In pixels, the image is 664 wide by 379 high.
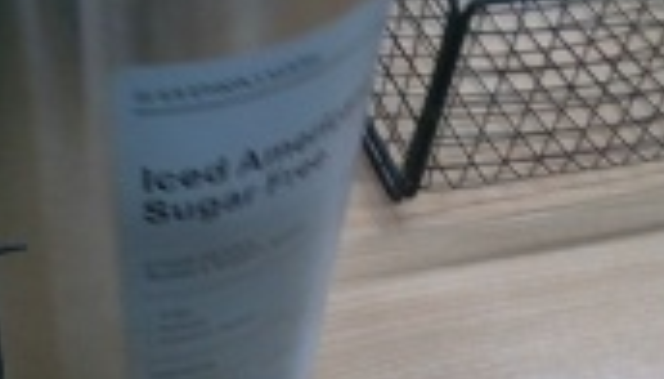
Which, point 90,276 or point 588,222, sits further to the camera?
point 588,222

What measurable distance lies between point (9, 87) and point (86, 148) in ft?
0.041

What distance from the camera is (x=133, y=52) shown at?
10.2 centimetres

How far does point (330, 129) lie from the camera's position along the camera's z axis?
0.430ft

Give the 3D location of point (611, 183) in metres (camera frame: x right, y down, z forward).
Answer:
(0.100, -0.001, 0.307)

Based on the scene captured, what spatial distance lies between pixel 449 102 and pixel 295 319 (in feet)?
0.591

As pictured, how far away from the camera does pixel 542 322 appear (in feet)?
0.843

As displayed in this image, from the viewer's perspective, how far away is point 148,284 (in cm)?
13.3

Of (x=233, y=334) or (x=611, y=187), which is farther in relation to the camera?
(x=611, y=187)

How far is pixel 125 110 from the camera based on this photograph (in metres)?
0.108

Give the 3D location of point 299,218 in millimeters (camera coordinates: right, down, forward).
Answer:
(-6, 5, 140)

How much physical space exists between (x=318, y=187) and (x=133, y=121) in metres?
0.039

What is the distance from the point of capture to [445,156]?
1.002 ft

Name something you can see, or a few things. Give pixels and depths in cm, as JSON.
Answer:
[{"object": "steel tumbler", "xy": [110, 121], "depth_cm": 10.9}, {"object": "paper label", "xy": [245, 237], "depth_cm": 13.3}]

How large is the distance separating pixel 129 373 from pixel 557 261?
16.8 centimetres

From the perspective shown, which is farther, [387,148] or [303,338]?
[387,148]

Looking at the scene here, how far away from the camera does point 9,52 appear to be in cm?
10.2

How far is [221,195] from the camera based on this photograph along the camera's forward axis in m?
0.123
